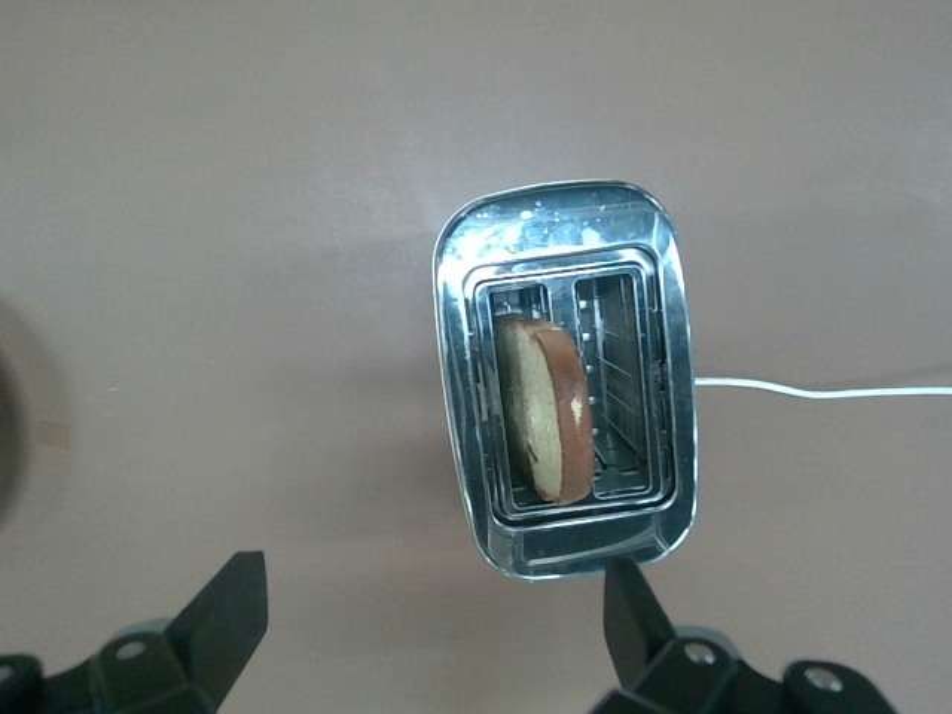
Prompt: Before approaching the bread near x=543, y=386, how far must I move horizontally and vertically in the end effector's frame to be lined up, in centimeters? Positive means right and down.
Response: (4.7, -2.7)

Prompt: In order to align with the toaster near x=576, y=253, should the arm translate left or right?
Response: right

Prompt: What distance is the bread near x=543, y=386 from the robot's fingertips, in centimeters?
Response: 16.8

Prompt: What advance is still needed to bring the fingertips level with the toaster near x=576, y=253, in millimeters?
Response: 192

